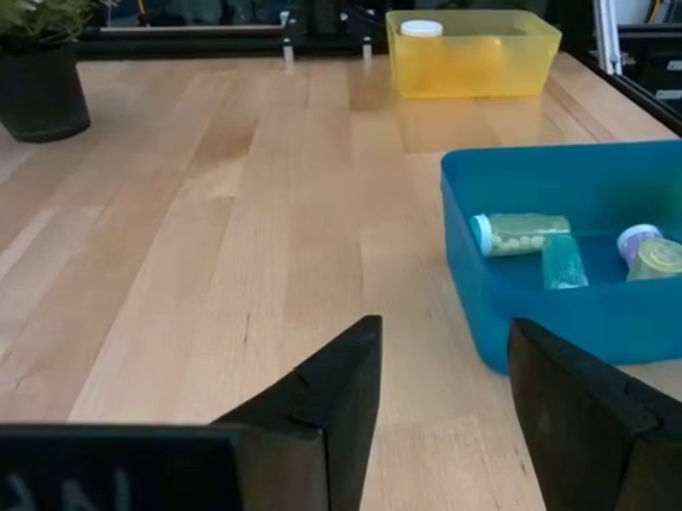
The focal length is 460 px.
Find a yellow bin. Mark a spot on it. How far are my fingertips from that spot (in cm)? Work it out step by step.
Where the fingertips would meet: at (447, 340), depth ≈ 11.0 cm
Yellow bin: at (468, 54), depth ≈ 49.4 cm
Ahead = object depth − fingertip depth = 49.4 − 11.0 = 38.4 cm
Right of the fingertips ≈ 5.8 cm
Down from the fingertips ≈ -24.1 cm
Straight-line distance = √(ahead² + right² + down²) = √(38.4² + 5.8² + (-24.1)²) = 45.7 cm
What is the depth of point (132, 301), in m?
0.268
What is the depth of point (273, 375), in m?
0.231
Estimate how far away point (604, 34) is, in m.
0.617
